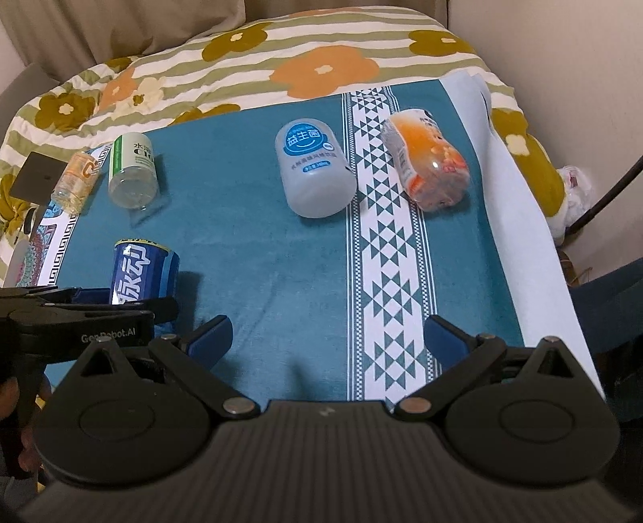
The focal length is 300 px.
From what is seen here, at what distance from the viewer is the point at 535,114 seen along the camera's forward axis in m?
0.65

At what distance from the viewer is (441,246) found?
245 millimetres

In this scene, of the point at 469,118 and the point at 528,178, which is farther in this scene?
the point at 528,178

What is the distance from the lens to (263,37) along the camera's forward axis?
2.733 feet

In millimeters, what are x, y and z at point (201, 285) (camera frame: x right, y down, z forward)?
(-114, 33, 256)

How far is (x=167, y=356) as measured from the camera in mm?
74

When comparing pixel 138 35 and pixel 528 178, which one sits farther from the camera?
pixel 138 35

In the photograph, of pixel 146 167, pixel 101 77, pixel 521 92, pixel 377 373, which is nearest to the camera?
pixel 377 373

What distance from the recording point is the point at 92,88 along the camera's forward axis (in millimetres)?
949

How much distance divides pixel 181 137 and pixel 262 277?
260 millimetres

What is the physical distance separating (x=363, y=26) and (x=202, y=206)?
3.032 ft

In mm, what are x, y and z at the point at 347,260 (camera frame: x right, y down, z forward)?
(19, 9, 250)

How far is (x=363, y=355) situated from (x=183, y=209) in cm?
23.9

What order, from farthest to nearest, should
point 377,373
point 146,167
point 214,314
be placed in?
point 146,167 > point 214,314 > point 377,373

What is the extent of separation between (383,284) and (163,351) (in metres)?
0.19

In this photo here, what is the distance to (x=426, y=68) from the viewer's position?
2.113ft

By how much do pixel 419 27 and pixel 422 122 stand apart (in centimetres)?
90.5

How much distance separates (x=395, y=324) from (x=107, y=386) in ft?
0.66

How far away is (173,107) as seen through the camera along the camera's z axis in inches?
30.00

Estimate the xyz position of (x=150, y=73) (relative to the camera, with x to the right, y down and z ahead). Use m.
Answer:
(-0.701, -0.705, 0.895)

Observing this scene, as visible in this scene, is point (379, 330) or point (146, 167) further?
point (146, 167)

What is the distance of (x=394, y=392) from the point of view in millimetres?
197

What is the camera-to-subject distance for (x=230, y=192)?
11.91 inches
